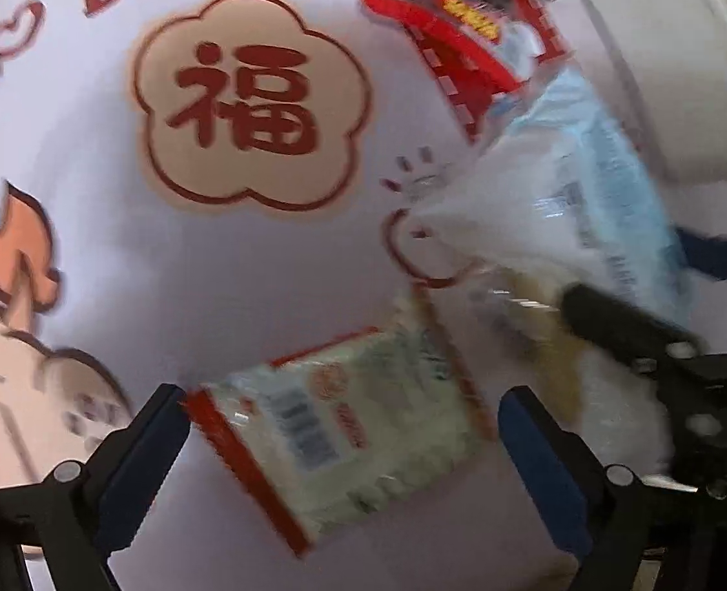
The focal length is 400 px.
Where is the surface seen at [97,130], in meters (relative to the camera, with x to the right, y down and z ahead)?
(-0.088, -0.054, 0.102)

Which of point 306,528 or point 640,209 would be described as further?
point 640,209

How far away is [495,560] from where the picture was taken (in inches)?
5.92

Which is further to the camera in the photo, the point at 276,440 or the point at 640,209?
the point at 640,209

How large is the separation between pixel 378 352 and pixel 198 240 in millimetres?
64

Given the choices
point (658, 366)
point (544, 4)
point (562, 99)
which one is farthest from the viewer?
point (544, 4)

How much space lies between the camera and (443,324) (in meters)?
0.138

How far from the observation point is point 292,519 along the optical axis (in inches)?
4.22

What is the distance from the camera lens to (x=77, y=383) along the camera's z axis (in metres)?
0.103

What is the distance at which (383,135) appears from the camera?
0.131 metres

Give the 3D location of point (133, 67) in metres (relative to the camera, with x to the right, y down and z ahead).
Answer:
(-0.079, -0.079, 0.104)

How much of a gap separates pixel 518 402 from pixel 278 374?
6.6 centimetres

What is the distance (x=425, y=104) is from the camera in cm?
13.6

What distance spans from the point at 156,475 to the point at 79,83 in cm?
13.0

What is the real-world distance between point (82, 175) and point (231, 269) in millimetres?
61

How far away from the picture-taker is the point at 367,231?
13.0 cm

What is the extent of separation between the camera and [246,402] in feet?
0.346

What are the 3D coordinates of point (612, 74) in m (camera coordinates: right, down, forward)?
(0.147, -0.125, 0.171)

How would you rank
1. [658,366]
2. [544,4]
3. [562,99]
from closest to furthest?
[658,366]
[562,99]
[544,4]

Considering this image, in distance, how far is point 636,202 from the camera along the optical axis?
0.448ft

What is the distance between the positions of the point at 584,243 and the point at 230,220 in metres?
0.111

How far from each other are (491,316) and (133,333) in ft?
0.409
